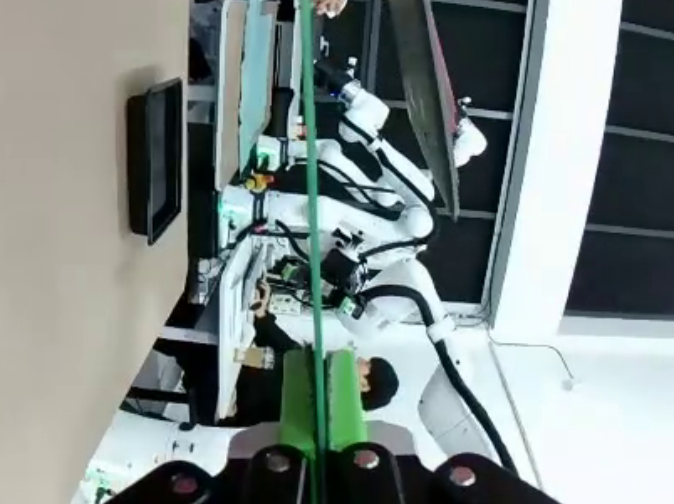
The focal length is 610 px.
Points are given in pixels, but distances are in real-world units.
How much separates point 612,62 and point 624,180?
1114 millimetres

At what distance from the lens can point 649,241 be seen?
514.0cm

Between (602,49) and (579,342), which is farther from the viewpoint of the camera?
(579,342)

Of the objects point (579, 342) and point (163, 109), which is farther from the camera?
point (579, 342)

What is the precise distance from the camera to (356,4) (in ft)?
14.505

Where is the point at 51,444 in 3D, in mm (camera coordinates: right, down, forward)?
(-260, 179, 497)

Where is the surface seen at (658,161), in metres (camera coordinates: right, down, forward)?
(2.829, -0.767, 4.803)

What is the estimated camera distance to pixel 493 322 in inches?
206.68

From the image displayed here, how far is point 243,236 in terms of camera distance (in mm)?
2161

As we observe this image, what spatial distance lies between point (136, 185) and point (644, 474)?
423.6 cm

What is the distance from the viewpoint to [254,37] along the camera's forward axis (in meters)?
2.287

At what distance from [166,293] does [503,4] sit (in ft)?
14.215

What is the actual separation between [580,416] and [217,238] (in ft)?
11.687

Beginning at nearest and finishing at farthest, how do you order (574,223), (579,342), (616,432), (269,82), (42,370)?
1. (42,370)
2. (269,82)
3. (616,432)
4. (574,223)
5. (579,342)

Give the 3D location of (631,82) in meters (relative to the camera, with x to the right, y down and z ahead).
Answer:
(2.460, -1.383, 4.525)

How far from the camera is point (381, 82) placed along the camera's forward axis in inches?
184.82

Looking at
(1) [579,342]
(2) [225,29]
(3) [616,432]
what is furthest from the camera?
(1) [579,342]

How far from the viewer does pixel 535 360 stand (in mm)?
5003

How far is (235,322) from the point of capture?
233.7 cm

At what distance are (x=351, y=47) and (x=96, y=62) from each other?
428.5 centimetres

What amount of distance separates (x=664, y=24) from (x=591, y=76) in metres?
0.905

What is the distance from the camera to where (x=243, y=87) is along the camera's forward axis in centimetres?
215.4

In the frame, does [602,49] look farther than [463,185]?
No
